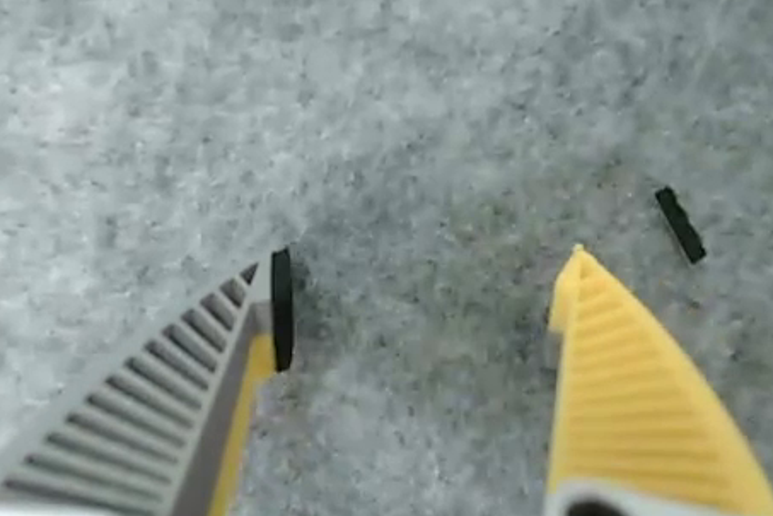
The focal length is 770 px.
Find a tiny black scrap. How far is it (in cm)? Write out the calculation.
Position in the image: (673, 212)
Edges: (661, 188), (700, 260)
Span in pixels = sqrt((700 - 661)^2 + (260 - 188)^2) = 82 px
Real span: about 1.3 cm
Distance from the camera = focal length * real span / span in pixels = 770 * 1.3 / 82 = 12.2 cm
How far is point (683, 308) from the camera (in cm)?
12.4
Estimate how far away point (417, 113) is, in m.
0.118
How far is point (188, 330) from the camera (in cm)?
10.3
